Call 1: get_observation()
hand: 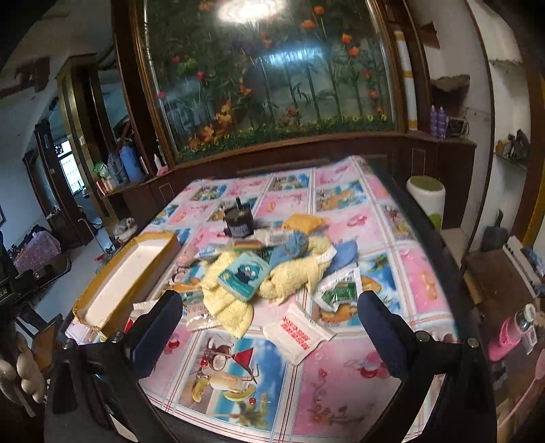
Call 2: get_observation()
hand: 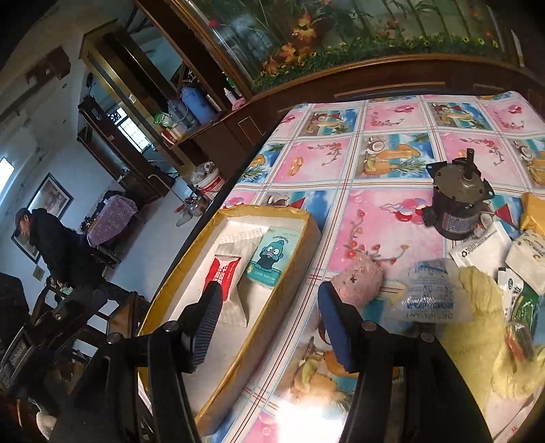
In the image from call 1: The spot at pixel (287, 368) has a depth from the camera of 21.8 cm.
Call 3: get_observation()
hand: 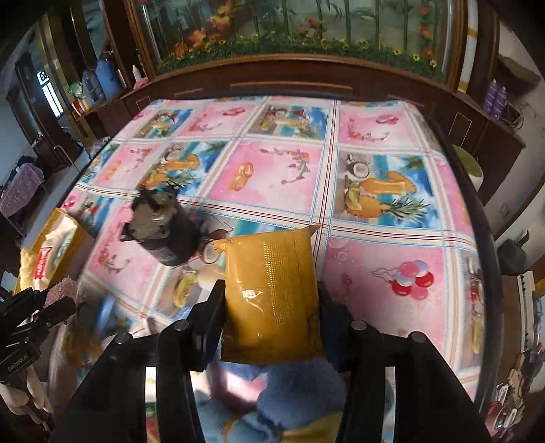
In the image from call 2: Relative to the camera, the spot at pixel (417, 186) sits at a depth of 22.1 cm.
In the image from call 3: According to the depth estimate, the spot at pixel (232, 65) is 87.7 cm from the camera.
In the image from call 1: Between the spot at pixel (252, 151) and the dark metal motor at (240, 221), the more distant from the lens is the spot at pixel (252, 151).
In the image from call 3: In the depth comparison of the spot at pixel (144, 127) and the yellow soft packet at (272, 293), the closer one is the yellow soft packet at (272, 293).
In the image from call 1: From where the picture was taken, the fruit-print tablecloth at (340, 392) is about 17.5 cm away.
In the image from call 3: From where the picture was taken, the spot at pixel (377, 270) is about 15.7 cm away.
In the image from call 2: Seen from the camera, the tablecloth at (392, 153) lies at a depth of 27.8 cm.
